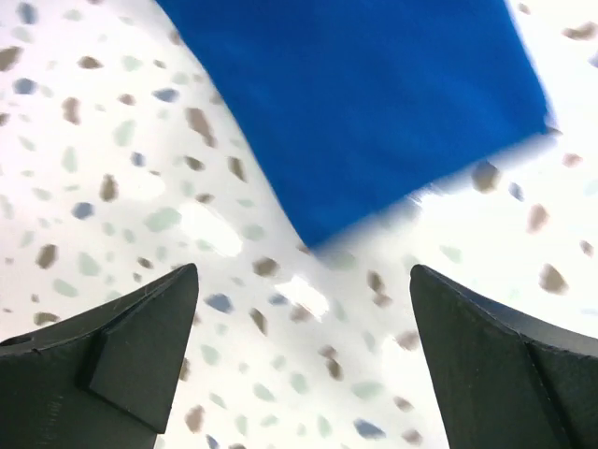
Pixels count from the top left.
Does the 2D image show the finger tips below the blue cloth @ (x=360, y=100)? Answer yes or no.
yes
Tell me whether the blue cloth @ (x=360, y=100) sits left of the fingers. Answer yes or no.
no
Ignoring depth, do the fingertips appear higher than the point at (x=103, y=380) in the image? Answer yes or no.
yes
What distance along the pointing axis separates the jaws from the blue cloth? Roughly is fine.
approx. 132mm
